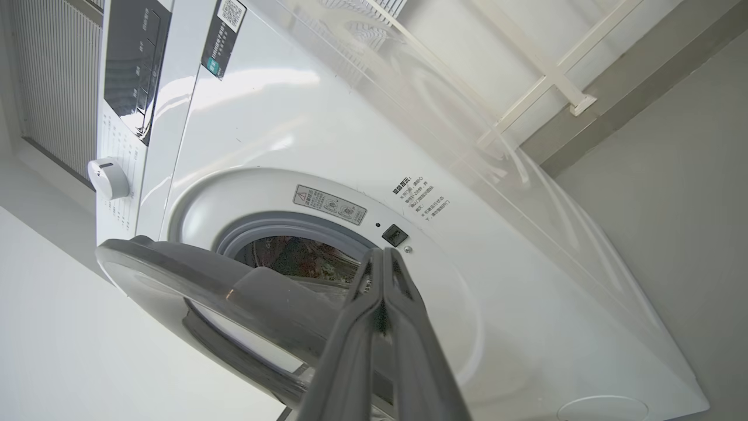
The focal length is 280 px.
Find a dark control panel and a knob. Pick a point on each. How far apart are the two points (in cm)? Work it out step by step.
Dark control panel: at (131, 58), depth ~ 27.3 cm
Knob: at (108, 175), depth ~ 34.8 cm
Difference across the image ~ 14.2 cm
Depth difference = 34.8 - 27.3 = 7.5 cm
Total distance = sqrt(difference across the image**2 + depth difference**2) = sqrt(14.2**2 + 7.5**2) = 16.1 cm
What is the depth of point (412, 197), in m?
0.260
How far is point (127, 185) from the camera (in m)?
0.362
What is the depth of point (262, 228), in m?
0.349
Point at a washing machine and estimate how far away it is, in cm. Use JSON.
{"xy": [281, 117], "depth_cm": 25.5}
